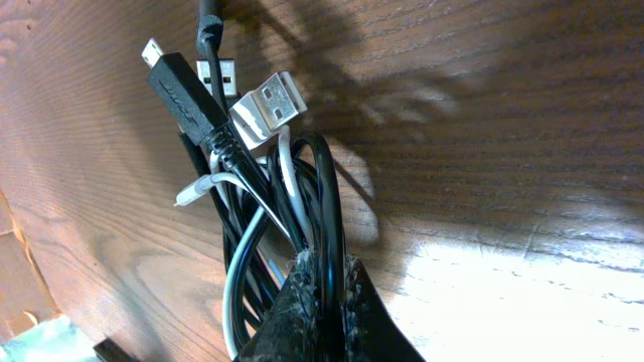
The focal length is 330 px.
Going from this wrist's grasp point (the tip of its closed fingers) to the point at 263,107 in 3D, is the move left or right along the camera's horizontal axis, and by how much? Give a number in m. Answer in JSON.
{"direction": "left", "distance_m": 0.018}

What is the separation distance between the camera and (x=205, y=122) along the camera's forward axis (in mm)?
100

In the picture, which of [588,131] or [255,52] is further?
[255,52]

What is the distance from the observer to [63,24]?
217 millimetres

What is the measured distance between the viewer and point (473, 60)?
0.079 meters

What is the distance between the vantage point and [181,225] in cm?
20.5

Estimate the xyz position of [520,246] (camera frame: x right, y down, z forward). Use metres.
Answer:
(0.054, 0.018, 0.086)

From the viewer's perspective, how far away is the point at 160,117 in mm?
178

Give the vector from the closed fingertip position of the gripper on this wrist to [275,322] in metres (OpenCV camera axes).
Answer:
(-0.008, -0.008, -0.033)

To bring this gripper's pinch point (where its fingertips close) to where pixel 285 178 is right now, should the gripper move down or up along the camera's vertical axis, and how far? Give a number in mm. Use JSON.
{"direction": "up", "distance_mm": 35}

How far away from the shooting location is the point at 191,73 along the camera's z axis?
103 millimetres

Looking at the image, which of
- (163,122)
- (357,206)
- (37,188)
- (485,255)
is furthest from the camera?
(37,188)

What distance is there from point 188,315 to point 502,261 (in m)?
0.235

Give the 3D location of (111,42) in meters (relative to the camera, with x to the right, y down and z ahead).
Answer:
(-0.119, -0.078, 0.185)

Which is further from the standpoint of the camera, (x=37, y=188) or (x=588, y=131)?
(x=37, y=188)

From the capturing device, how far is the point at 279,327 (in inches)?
2.35

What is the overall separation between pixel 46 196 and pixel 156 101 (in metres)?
0.367

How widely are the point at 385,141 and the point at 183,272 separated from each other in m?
0.188

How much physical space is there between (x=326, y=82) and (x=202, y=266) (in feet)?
0.501

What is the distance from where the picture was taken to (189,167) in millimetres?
176

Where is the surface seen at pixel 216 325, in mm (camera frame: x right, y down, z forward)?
(-70, 100, 223)

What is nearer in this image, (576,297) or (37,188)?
(576,297)

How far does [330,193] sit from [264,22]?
0.068 metres

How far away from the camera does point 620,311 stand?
7.7cm

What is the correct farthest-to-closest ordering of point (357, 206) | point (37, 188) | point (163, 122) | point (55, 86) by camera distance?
point (37, 188), point (55, 86), point (163, 122), point (357, 206)

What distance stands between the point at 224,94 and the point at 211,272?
124mm

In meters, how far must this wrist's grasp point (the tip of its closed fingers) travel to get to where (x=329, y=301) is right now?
0.021
